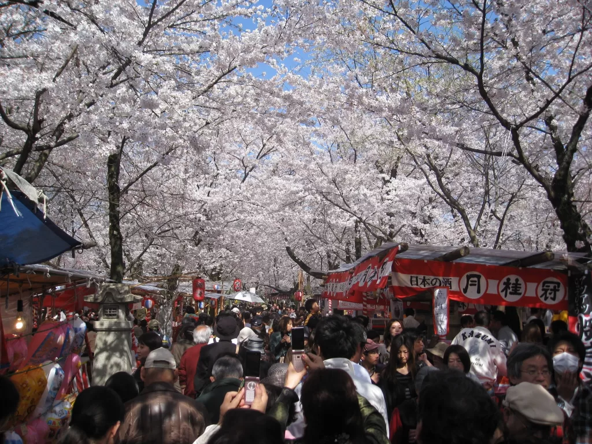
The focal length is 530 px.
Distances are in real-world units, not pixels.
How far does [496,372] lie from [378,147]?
599 inches

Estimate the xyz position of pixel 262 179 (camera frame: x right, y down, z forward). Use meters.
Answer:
(-1.55, -1.98, 24.62)

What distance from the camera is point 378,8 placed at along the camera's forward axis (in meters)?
8.34

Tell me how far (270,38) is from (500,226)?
7532 mm

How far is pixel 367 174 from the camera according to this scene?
20.5 m

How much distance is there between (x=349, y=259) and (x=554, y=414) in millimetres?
20809

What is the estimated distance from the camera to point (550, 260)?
7.58 metres

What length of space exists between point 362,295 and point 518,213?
1246 cm

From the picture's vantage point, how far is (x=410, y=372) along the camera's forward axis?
16.6 feet

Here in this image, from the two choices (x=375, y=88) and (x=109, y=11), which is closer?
(x=109, y=11)

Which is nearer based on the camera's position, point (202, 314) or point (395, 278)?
point (395, 278)

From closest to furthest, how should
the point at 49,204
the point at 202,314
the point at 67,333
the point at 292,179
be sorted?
the point at 67,333 → the point at 202,314 → the point at 49,204 → the point at 292,179

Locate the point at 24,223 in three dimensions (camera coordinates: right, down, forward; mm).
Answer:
(-2666, 14, 5191)

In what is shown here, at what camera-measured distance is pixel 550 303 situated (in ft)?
27.0

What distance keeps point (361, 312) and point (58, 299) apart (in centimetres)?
968

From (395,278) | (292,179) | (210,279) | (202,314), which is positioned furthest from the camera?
(210,279)

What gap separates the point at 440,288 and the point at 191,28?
621cm

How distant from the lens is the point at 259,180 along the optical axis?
80.4 ft

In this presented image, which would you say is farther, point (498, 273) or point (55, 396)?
point (498, 273)

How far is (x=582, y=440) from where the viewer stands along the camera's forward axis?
8.67ft

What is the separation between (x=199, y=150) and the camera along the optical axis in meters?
9.84

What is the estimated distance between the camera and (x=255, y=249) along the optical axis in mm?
27156

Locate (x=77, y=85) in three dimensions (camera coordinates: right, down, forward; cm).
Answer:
(-328, -204, 793)
